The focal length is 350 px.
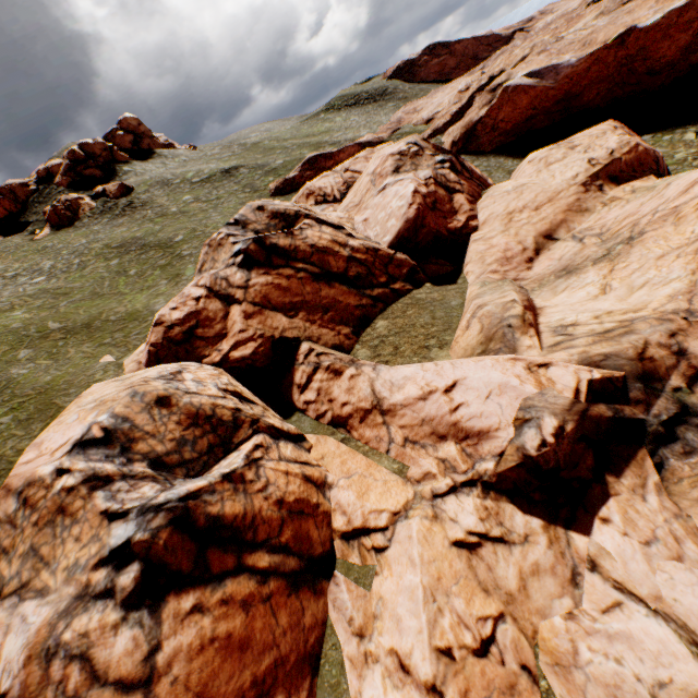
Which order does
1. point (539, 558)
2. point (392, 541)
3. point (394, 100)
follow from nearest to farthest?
point (539, 558) → point (392, 541) → point (394, 100)

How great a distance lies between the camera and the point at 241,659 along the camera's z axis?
8.67 m

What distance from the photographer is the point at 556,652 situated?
9.03 m

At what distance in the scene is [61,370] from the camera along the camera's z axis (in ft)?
77.4

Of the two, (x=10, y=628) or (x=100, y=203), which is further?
(x=100, y=203)

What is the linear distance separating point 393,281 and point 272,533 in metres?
16.2

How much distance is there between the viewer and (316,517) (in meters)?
12.2

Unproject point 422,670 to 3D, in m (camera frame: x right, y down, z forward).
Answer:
(1.81, 7.89, 8.57)

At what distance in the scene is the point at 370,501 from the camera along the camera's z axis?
1283 centimetres

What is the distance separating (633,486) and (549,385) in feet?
12.4

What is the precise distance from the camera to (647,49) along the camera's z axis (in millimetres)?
33375

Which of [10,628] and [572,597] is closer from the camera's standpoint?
[10,628]

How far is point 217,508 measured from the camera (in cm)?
1002

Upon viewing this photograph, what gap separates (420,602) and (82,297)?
36161mm

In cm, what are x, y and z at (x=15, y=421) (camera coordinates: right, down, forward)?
(-1933, 421, 2025)

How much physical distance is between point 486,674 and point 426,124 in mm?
57552

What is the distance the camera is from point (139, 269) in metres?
34.5

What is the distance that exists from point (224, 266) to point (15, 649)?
1757 centimetres

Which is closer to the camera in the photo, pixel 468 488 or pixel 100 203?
pixel 468 488

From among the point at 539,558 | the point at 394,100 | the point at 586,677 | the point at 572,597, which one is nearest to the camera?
the point at 586,677

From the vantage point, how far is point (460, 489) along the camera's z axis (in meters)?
12.1

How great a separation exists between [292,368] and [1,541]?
11.7m

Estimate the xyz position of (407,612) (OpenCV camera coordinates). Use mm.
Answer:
(1633, 7370, 9766)
